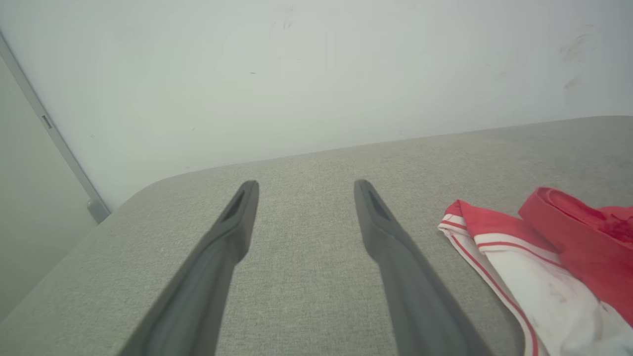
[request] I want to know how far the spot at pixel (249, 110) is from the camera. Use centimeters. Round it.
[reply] Approx. 67cm
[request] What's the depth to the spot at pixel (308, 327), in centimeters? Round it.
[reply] Approx. 20cm
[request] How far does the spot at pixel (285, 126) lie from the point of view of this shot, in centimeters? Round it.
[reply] Approx. 69cm
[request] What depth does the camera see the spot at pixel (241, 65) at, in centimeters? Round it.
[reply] Approx. 62cm
